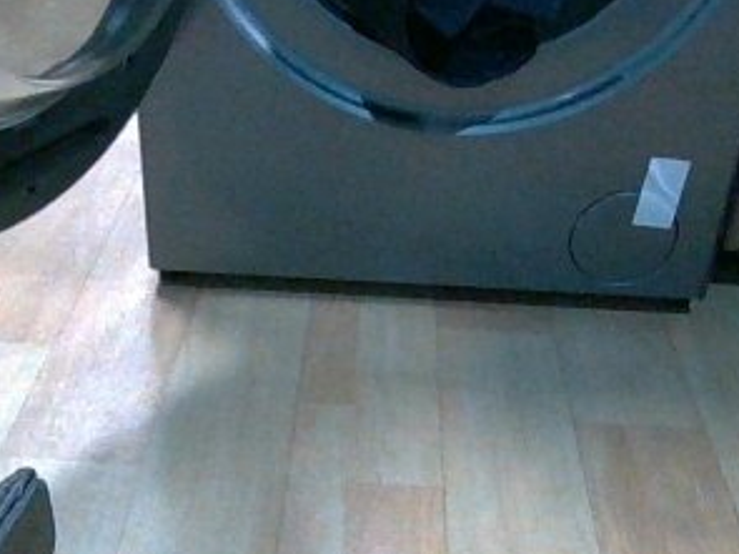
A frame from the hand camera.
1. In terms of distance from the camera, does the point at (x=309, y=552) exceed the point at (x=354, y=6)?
No
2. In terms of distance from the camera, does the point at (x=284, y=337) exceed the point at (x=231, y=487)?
Yes
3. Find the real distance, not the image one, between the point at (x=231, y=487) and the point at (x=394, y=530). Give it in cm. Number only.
14.5
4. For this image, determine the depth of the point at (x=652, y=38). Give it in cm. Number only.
95.1
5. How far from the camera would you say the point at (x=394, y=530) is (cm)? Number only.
82.8
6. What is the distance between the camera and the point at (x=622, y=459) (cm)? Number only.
92.8
